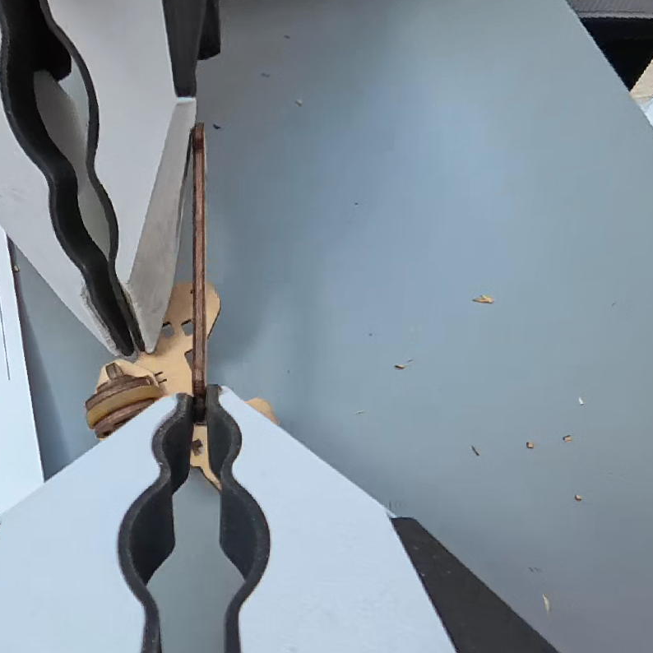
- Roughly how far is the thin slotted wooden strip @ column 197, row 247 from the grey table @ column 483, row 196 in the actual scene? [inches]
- 5.6 inches
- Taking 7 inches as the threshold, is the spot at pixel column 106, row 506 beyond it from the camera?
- nope
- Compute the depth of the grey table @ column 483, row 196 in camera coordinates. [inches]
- 10.6 inches
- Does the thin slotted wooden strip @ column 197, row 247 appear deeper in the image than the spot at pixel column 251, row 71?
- nope
